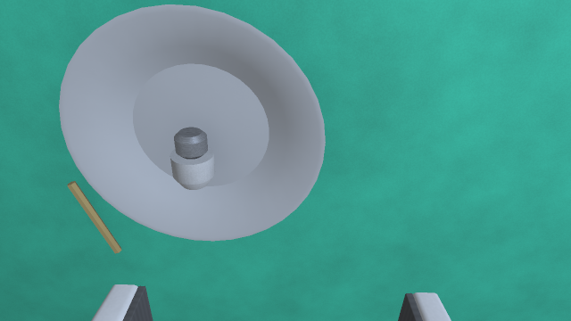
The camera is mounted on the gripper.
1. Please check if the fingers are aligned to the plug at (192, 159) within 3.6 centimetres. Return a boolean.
False
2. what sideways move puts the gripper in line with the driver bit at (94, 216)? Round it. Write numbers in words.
Left thirteen centimetres.
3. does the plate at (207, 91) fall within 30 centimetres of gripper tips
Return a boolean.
True
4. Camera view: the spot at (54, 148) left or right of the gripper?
Left.
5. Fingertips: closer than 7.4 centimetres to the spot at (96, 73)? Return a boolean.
False
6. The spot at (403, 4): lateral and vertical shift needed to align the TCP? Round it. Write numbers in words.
Right six centimetres; up seven centimetres.
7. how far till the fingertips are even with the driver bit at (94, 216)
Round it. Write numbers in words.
Thirteen centimetres.
